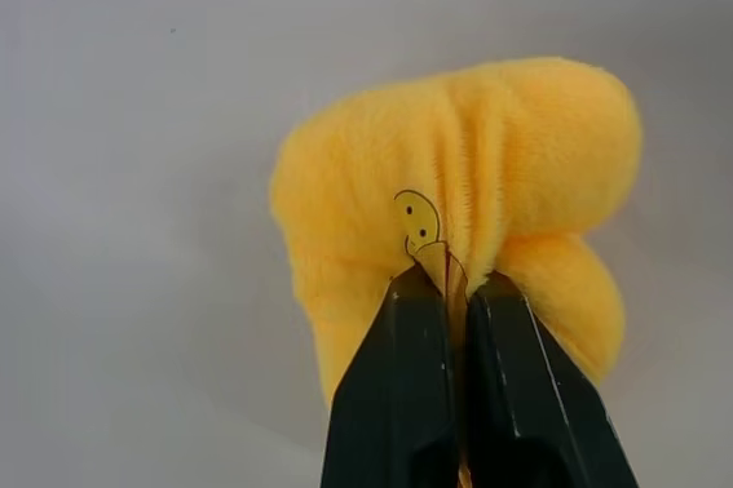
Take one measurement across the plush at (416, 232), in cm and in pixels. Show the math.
True size ≈ 6.7 cm
Opposite edges: (286, 244), (609, 216)
Size in the image = √((609 − 286)² + (244 − 216)²) = 324 px
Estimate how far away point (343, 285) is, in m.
0.10
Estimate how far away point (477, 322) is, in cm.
7.4
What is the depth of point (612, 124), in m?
0.09
